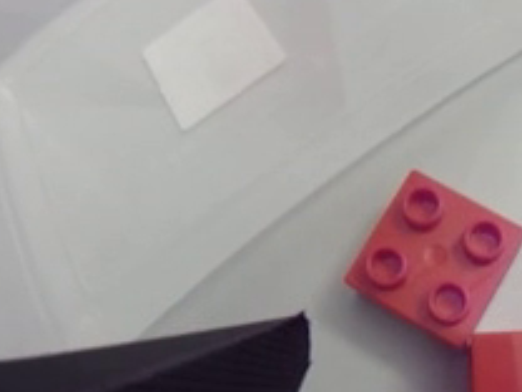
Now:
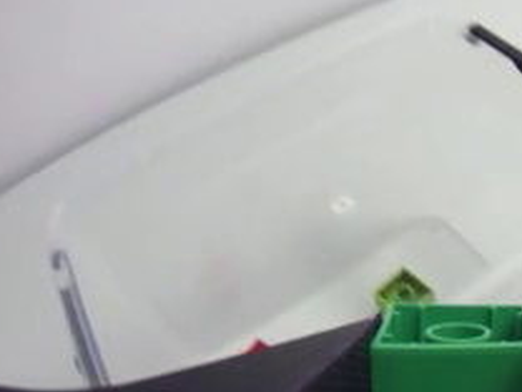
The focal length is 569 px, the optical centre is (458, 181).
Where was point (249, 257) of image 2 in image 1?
out of view
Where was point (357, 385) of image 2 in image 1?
on the gripper
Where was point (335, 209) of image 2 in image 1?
out of view
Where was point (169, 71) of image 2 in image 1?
out of view
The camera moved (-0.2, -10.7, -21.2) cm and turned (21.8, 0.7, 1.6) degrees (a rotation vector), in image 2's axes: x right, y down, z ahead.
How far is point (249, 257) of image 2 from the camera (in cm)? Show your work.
In image 1: out of view, so can't triangulate
Depth by eye ≈ 44.8 cm
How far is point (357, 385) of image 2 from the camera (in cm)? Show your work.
In image 1: it moves with the camera, so can't triangulate
Depth by eye ≈ 8.9 cm
